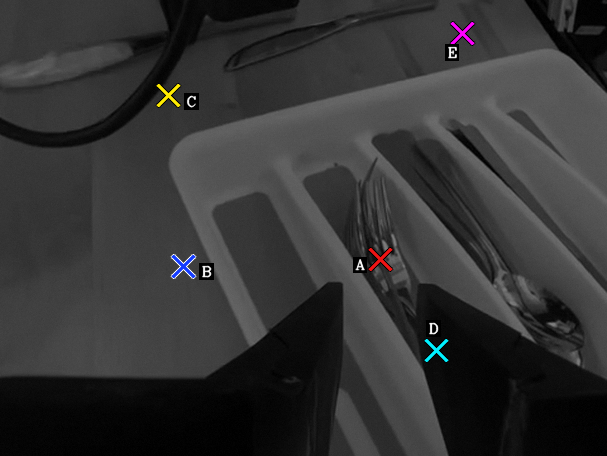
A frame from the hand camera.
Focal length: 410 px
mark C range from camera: 28.0cm.
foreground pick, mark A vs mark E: Mark A.
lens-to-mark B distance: 22.5cm.
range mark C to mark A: 17.9cm.
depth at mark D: 8.6cm.
